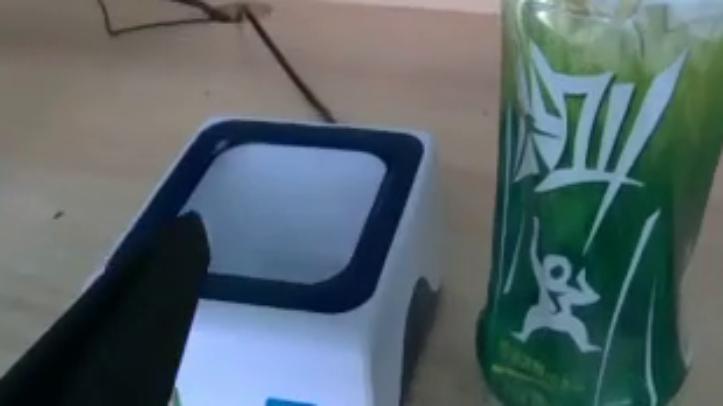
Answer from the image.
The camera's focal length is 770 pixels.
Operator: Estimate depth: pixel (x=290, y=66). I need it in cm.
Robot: 51.5 cm
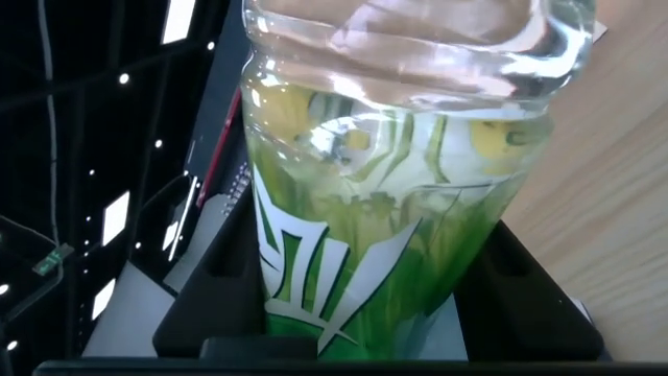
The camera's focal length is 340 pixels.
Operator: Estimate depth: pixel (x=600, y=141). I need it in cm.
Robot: 22.9 cm
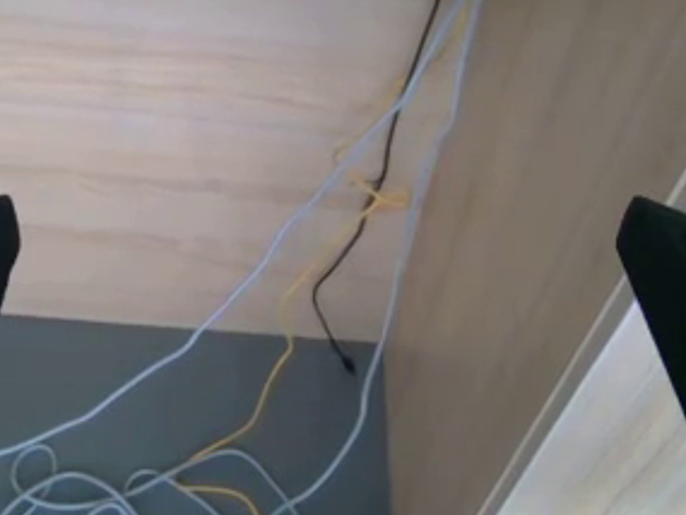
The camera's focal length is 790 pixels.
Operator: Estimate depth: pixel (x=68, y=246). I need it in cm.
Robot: 110.3 cm
